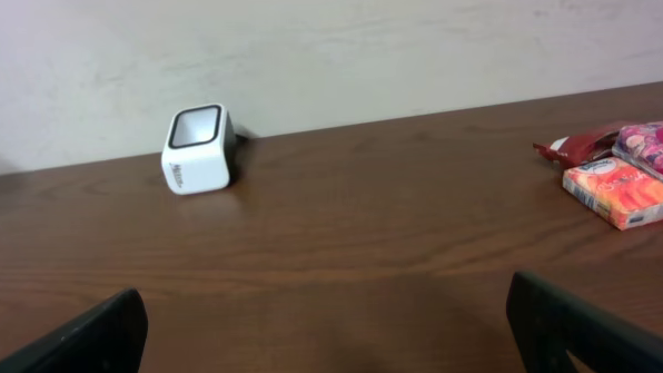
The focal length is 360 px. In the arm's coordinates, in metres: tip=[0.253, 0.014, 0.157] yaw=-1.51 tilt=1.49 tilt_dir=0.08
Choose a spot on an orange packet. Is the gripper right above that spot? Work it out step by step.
Orange packet: at (632, 199)
Where the gripper would land: below the picture
Gap right in the picture ~ 0.256 m
Gap up in the picture ~ 0.201 m
Picture right, in the arm's axes = (cos(yaw), sin(yaw)) = (cos(-1.51), sin(-1.51)) = (0.061, -0.998)
Picture up, in the arm's axes = (-sin(yaw), cos(yaw)) = (0.998, 0.061)
Move = gap right * picture right + gap up * picture up = 0.256 * (0.061, -0.998) + 0.201 * (0.998, 0.061) = (0.216, -0.243) m
New position = tip + move = (0.253, 0.014) + (0.216, -0.243) = (0.469, -0.229) m
Distance to move = sqrt(0.216**2 + (-0.243)**2) = 0.325 m
Lined up (within 0.02 m)? 0.325 >= 0.02, so no
